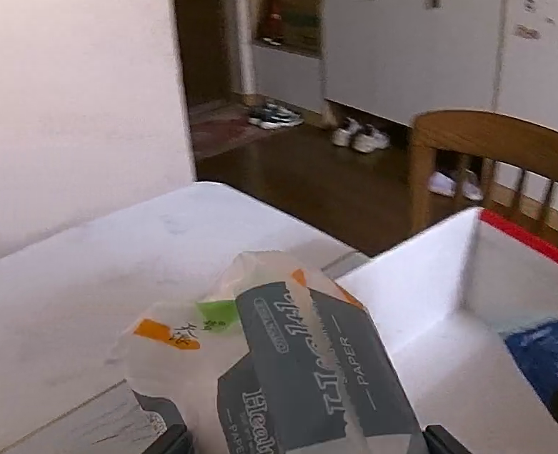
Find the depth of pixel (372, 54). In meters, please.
From the viewpoint of this photo, pixel (372, 54) is 2.406m away.
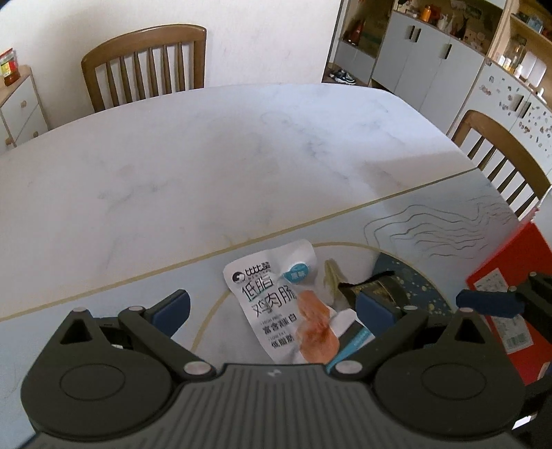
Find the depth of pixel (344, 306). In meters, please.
From the viewpoint of this photo, pixel (344, 306) is 0.184m away.
